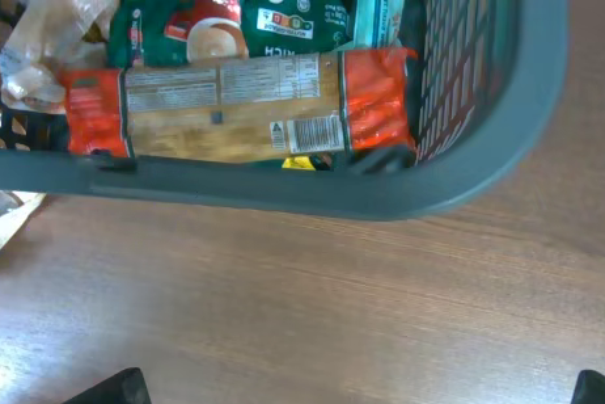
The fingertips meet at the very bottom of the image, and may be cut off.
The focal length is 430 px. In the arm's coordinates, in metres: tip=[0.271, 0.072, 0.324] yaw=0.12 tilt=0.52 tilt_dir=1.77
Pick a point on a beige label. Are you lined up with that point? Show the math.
Beige label: at (236, 106)
Going straight down, the gripper lands at: (377, 300)
Gap right in the picture: about -0.115 m
Gap up in the picture: about 0.160 m
Picture right, in the arm's axes = (cos(yaw), sin(yaw)) = (cos(0.12), sin(0.12)) = (0.993, 0.120)
Picture up, in the arm's axes = (-sin(yaw), cos(yaw)) = (-0.120, 0.993)
Move = gap right * picture right + gap up * picture up = -0.115 * (0.993, 0.120) + 0.160 * (-0.120, 0.993) = (-0.133, 0.145) m
New position = tip + move = (0.271, 0.072) + (-0.133, 0.145) = (0.138, 0.217) m
Length of the move = sqrt((-0.133)^2 + 0.145^2) = 0.197 m
Lined up (within 0.02 m)? 0.197 >= 0.02, so no
